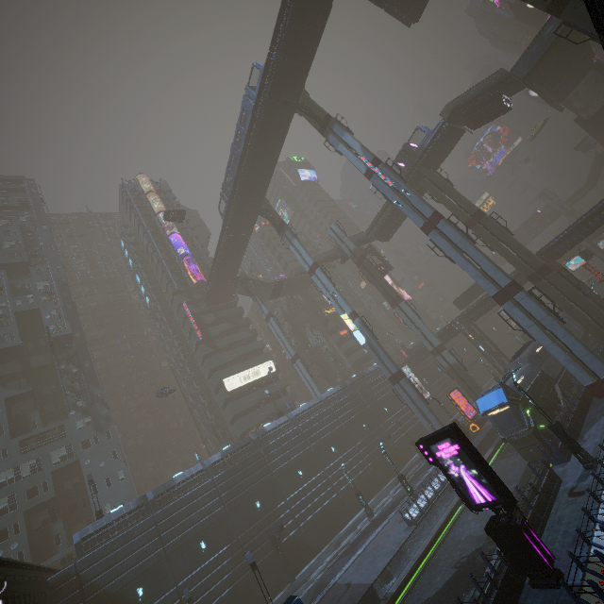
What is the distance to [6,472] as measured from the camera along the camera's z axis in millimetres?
36594

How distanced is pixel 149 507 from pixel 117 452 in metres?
17.1

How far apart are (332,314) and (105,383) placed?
5490 cm

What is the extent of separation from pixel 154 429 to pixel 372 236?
6208cm

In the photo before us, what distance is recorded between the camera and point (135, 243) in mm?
68938

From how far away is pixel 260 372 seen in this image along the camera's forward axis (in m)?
55.3

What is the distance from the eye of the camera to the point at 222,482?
107 feet

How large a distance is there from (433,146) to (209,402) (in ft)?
184

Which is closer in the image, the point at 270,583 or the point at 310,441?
the point at 270,583

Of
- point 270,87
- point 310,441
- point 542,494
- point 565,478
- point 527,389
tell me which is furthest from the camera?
point 310,441

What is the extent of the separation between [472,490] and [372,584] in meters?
12.4

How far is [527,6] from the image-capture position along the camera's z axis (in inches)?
2269

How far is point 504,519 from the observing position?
1192 cm

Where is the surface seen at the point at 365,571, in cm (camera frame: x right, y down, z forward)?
(452, 1910, 2141)

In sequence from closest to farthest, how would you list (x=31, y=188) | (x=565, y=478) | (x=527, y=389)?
(x=565, y=478)
(x=527, y=389)
(x=31, y=188)

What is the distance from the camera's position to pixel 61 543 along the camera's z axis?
35688 mm

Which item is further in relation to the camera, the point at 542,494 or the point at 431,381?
the point at 431,381

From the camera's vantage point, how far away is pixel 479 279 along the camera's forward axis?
26562 mm

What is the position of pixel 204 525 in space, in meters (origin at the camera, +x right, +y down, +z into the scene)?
(-9.52, 21.76, 29.44)

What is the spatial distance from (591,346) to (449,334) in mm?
17256

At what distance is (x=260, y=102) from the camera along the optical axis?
34.7m

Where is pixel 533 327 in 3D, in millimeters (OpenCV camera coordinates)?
(18640, 2088, 24297)

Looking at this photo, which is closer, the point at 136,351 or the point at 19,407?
the point at 19,407
